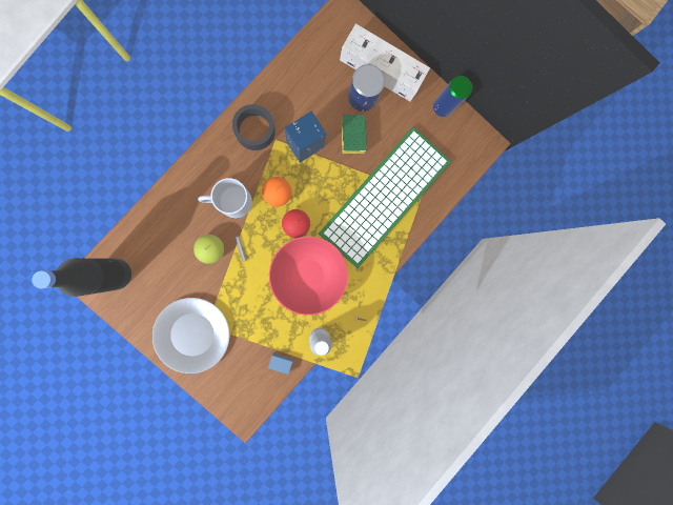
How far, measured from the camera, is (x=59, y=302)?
181.6 cm

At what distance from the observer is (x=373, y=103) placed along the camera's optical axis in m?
1.069

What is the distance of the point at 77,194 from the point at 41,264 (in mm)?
321

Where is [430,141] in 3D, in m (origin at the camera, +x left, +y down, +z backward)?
(-0.238, -0.281, -1.122)

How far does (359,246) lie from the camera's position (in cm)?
108.5

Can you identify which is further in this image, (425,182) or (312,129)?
(425,182)

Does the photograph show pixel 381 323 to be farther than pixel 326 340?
Yes

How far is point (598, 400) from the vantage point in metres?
1.987

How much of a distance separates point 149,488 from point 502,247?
67.68 inches

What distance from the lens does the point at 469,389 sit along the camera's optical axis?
110.5 cm

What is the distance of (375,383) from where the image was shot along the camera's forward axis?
66.80 inches

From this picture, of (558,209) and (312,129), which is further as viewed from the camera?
(558,209)

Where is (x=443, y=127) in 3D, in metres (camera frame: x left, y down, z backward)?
(-0.271, -0.316, -1.126)

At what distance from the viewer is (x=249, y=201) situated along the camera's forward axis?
3.398 ft

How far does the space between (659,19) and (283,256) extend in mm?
2178

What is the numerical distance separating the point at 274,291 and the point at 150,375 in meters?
1.107

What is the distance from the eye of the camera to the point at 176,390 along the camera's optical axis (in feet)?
6.057
